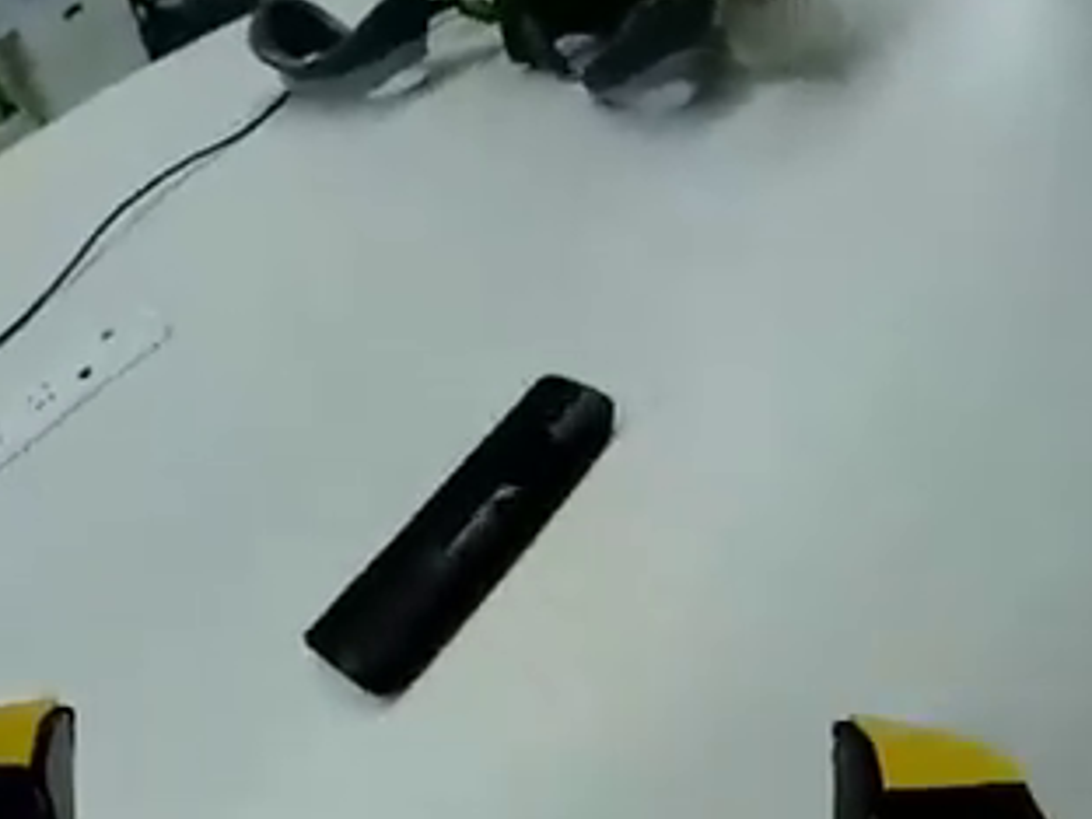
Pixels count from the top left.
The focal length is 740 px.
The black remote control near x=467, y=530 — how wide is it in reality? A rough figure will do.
About 42 mm

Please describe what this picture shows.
The picture shows an elongated black object lying on a white surface, with a dark cable to the left, blurred dark items in the background, and yellow and black gripper tips at the lower edges.

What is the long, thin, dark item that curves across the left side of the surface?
It is a black cable.

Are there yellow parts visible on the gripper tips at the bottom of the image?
Yes, both gripper tips have yellow parts.

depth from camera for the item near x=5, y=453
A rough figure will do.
About 365 mm

